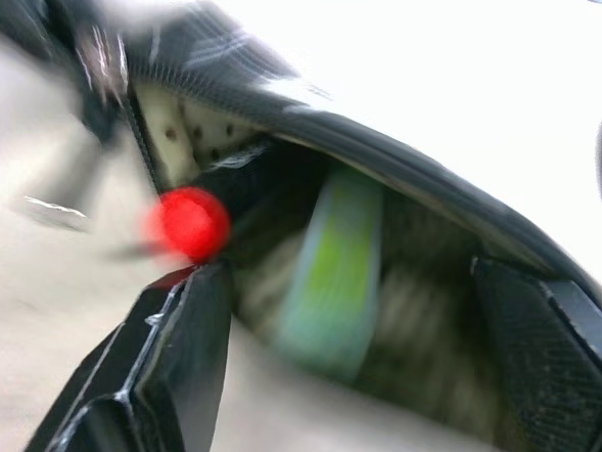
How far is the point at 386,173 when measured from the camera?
0.242 feet

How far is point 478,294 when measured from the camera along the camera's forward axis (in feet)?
0.299

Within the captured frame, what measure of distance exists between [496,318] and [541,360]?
15 mm

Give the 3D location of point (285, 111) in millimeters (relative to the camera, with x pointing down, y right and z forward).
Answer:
(-22, -3, 77)

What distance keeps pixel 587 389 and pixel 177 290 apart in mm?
67

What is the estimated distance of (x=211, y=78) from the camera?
85 mm

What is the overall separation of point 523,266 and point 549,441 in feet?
0.101

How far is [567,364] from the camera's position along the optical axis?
0.206 feet

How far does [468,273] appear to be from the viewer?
10.9 centimetres

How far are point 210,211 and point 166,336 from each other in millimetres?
33

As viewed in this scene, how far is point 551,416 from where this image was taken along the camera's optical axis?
0.066m

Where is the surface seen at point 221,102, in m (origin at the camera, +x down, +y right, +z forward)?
(-0.026, -0.017, 0.085)

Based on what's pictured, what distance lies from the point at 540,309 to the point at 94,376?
0.240ft

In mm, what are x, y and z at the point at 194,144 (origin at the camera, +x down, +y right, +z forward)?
(-23, -30, 113)

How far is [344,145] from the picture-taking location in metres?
0.075

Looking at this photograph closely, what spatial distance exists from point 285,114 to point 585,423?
0.071 m

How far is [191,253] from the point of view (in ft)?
0.287

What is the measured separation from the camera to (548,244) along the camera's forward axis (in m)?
0.076
